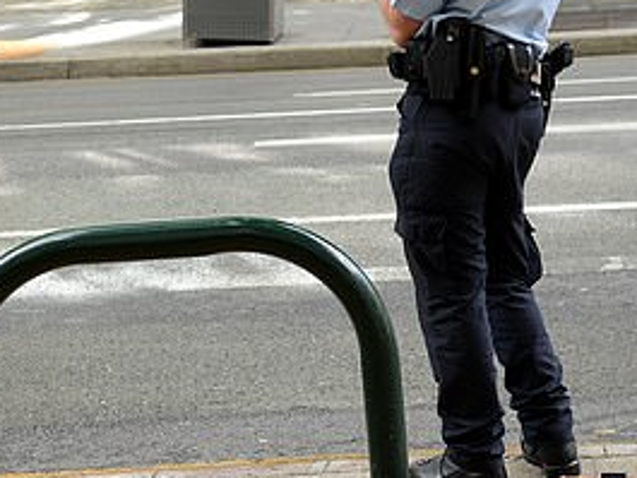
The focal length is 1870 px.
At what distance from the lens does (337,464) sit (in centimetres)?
545

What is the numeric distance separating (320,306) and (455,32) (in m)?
2.86

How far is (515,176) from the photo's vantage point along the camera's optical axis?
4988 millimetres

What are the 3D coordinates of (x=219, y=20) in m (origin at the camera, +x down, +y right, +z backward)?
(-1.88, -0.85, -16.10)

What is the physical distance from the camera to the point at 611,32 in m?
15.6

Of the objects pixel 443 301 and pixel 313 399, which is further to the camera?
pixel 313 399

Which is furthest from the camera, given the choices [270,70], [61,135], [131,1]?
[131,1]

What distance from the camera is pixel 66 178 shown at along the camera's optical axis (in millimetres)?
10355

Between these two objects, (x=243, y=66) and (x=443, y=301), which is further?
(x=243, y=66)

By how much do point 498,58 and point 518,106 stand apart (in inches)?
5.9

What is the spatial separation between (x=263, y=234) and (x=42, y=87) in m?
11.5

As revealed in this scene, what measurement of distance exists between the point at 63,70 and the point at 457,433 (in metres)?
11.3

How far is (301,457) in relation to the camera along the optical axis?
584 cm

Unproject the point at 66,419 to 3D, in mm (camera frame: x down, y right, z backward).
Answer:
(605, -847, -6414)

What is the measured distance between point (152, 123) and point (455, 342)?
7636 millimetres

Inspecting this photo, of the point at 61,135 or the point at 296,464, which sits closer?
the point at 296,464

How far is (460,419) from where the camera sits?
502cm

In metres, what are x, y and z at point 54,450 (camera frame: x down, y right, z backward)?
(0.68, -0.85, -6.12)

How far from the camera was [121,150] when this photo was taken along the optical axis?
37.0 feet

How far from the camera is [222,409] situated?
6389 mm

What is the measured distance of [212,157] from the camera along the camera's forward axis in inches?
425

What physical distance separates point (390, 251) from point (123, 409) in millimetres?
2197

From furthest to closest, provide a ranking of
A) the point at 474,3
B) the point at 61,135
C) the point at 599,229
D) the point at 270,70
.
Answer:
the point at 270,70 → the point at 61,135 → the point at 599,229 → the point at 474,3
